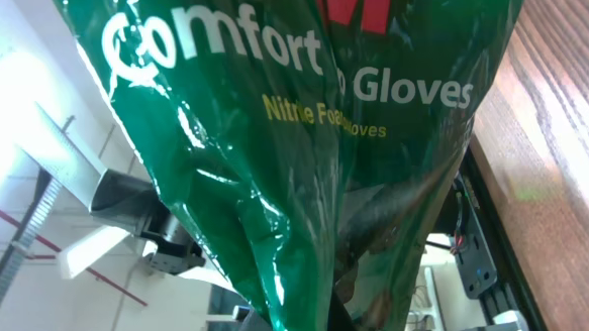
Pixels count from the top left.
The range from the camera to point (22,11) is 198.5cm.
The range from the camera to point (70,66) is 236.0cm.
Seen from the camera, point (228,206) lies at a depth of 6.6cm.
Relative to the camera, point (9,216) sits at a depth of 199.9cm.
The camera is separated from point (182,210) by 6.6cm.
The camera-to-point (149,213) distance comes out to 38.1cm.
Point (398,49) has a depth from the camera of 10.0cm.
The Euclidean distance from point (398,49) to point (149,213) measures 35.8cm.
